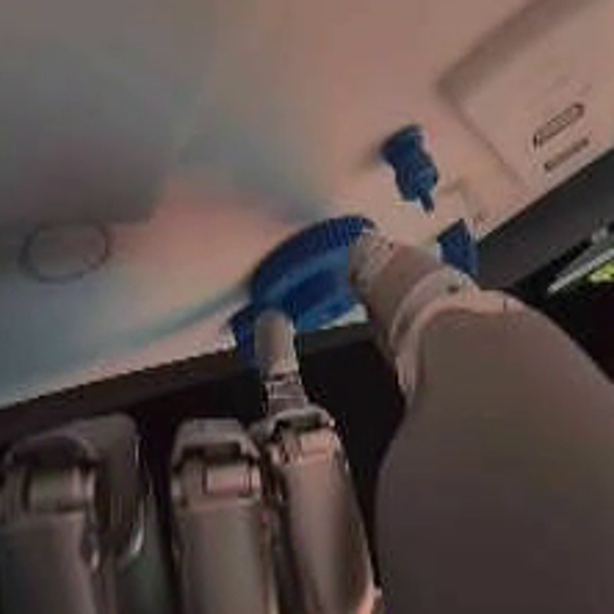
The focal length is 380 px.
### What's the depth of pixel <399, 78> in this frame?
0.091 metres

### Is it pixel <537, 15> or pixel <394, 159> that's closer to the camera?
Pixel <537, 15>

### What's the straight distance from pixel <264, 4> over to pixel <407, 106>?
0.056 metres

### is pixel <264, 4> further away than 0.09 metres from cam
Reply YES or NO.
NO

